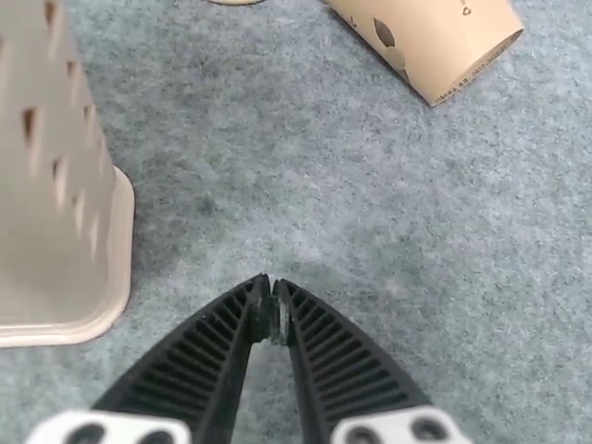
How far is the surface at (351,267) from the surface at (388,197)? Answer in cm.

Roughly 4.1 cm.

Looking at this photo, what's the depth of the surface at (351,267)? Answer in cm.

Roughly 18.4 cm.

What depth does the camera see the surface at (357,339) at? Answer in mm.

Roughly 101 mm.

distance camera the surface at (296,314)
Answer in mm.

Roughly 115 mm.

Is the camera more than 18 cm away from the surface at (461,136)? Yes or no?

Yes.

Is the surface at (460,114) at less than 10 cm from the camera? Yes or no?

No.

